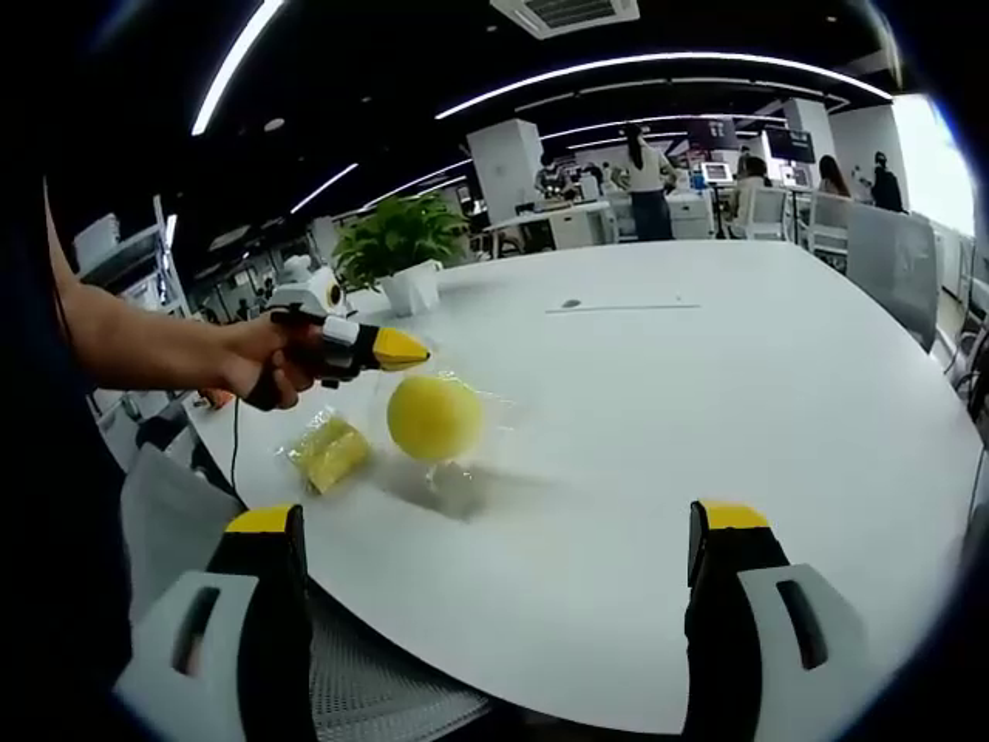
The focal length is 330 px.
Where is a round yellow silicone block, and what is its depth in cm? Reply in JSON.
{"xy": [435, 413], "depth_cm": 26.8}
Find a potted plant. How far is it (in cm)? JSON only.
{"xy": [396, 248], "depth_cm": 72.6}
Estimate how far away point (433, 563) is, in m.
0.220
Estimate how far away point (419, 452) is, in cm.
27.3
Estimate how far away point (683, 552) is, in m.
0.170
